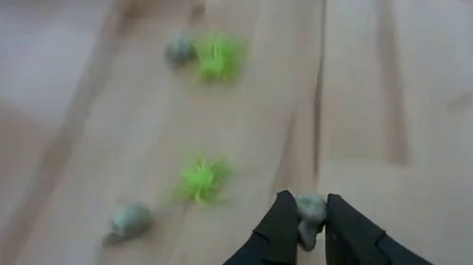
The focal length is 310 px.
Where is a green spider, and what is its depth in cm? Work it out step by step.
Position in the image: (203, 176)
Endpoints: (183, 171), (219, 190)
Size in pixels = sqrt((219 - 183)^2 + (190 - 171)^2) = 41 px
True size: about 1.9 cm
Depth = focal length * true size / size in pixels = 310 * 1.9 / 41 = 14.4 cm
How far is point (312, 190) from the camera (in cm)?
13.8
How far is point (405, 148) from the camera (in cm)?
14.8
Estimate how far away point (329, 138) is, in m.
0.151
